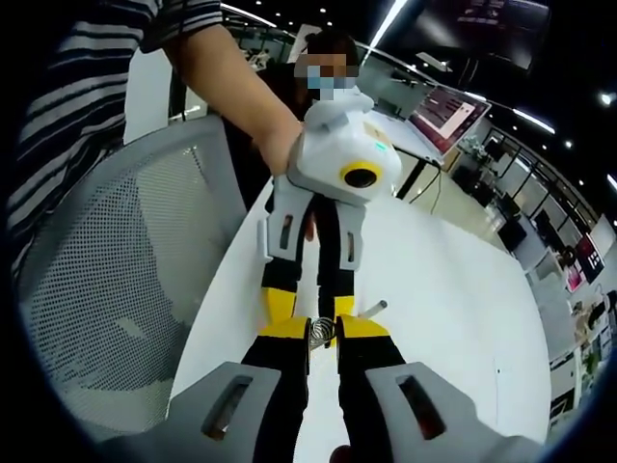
Estimate the distance from the camera to the spring. Not visible? Then just say skip.

About 118 mm

